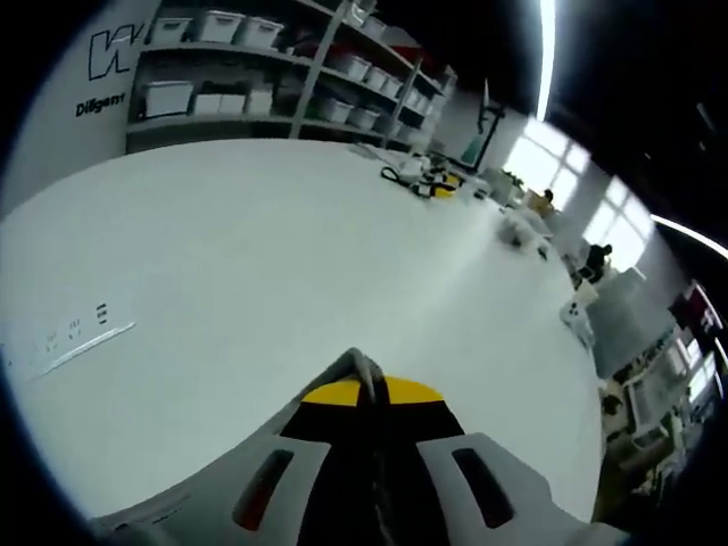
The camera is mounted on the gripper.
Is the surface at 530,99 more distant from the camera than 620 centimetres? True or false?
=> false
